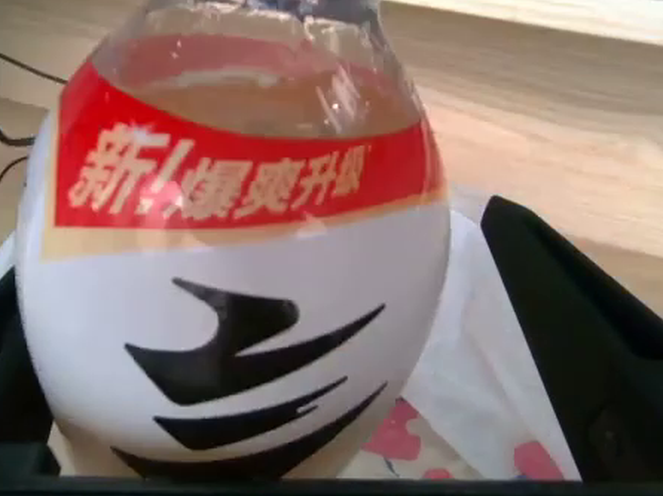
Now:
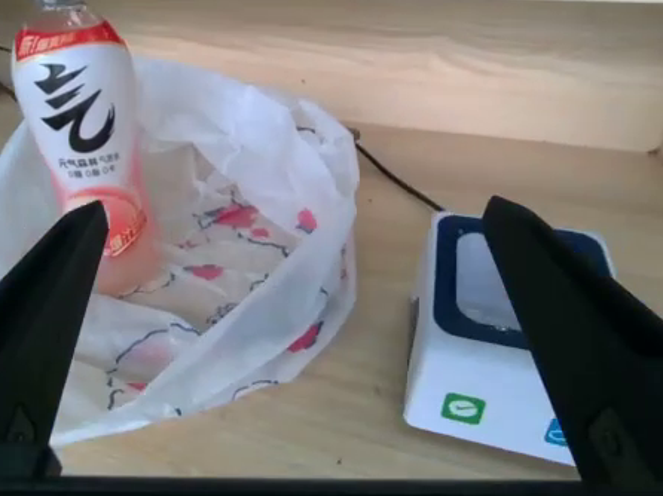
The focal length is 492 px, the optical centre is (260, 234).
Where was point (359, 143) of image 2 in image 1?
hidden
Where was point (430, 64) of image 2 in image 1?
[635, 154]
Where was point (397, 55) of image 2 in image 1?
[588, 135]
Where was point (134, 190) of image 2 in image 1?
out of view
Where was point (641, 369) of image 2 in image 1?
on the gripper
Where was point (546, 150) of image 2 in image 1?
out of view
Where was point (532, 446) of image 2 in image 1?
out of view
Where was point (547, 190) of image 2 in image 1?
out of view
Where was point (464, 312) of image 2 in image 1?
out of view
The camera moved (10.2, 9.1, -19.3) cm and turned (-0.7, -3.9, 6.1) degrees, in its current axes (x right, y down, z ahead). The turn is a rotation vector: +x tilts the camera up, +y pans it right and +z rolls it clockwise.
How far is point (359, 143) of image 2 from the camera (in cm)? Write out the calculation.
Match in image 1: hidden, so can't triangulate
Estimated depth ≈ 53.7 cm
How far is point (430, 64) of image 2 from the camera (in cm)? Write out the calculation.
Match in image 1: (635, 154)
Lens distortion: small
Corrected for the turn = (635, 154) rotated by (0.7, 3.9, -6.1) degrees = (680, 99)
Parallax in x = 680 - 430 = 250 px
Pixels from centre = 680 - 260 = 420 px
Depth = (focal length * move right - pixels from centre * move ahead) / parallax = (492 * 10.2 - 420 * (-19.3)) / 250 = (5018.4 - (-8106)) / 250 = 13124.4 / 250 = 52.5 cm
